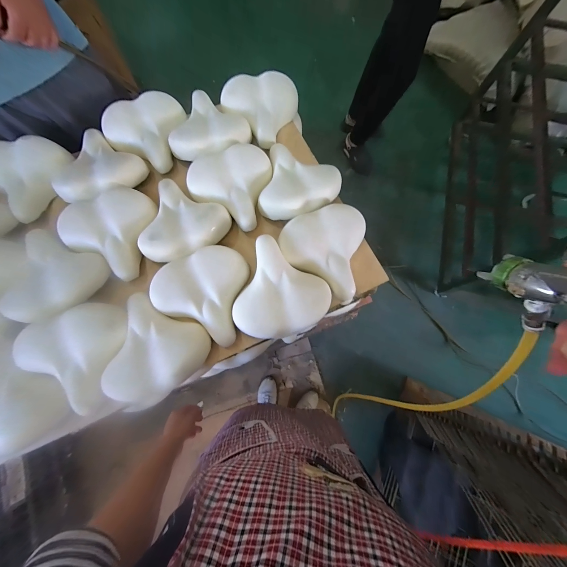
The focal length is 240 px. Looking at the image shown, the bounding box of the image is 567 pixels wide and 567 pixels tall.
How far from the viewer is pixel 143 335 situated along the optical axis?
1.863 ft

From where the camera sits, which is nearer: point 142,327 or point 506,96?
point 142,327

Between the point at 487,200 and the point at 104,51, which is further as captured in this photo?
the point at 104,51

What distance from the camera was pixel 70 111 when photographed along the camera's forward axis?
739 millimetres

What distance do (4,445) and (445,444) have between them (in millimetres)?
1135

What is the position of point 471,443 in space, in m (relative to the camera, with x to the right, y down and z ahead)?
(0.526, 0.447, 0.671)

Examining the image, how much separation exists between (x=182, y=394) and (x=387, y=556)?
1.165m

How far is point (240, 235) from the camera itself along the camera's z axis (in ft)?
2.307

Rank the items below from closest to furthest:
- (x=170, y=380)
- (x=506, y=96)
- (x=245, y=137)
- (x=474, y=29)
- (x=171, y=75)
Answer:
(x=170, y=380)
(x=245, y=137)
(x=506, y=96)
(x=474, y=29)
(x=171, y=75)

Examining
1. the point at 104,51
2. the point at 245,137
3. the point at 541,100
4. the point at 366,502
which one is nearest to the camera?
the point at 366,502

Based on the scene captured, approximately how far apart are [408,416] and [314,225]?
88.7cm

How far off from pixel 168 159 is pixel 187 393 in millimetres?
1019

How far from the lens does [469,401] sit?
32.6cm

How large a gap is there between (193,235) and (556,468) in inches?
35.81

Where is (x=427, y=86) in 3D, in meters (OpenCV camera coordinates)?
(1.105, -1.517, 1.846)

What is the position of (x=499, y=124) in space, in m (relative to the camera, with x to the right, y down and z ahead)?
(1.019, -0.749, 1.132)

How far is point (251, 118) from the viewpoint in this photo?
0.737 meters

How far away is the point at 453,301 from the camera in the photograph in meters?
1.308

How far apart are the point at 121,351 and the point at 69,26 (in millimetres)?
919

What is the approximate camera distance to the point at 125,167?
26.48 inches

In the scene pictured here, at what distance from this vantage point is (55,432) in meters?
0.535

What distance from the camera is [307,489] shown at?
24.1cm

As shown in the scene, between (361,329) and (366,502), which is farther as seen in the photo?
(361,329)
